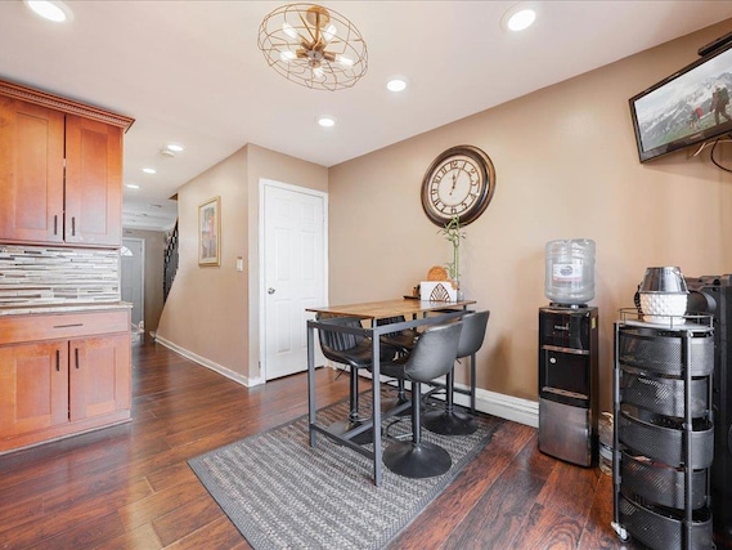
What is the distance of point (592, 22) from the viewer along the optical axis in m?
1.76

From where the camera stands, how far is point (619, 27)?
5.90 ft

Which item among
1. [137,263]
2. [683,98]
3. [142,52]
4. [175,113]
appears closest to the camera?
[683,98]

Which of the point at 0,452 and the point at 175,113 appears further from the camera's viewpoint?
the point at 175,113

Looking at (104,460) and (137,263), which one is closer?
(104,460)

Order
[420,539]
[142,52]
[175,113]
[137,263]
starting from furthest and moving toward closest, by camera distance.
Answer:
[137,263] → [175,113] → [142,52] → [420,539]

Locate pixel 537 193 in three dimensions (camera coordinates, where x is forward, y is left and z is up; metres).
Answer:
(2.47, -1.31, 0.62)

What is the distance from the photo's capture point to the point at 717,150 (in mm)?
1769

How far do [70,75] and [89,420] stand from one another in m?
2.47

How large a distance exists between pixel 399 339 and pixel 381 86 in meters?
1.87

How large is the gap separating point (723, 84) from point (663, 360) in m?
1.40

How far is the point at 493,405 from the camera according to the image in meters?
2.68

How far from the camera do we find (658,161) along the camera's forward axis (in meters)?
1.97

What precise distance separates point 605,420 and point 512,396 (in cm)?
69

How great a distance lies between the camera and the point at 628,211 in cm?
208

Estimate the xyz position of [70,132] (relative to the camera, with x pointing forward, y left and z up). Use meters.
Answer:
(2.62, 2.29, 1.11)

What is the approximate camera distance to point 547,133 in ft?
7.93

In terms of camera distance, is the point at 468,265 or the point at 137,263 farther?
the point at 137,263

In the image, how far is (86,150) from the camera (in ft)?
8.84

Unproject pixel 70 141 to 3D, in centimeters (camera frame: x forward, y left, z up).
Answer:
(262, 229, 104)

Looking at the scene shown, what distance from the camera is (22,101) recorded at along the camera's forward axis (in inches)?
95.3

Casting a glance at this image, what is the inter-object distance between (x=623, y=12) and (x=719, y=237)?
1.32 metres

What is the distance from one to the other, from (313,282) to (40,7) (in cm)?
297
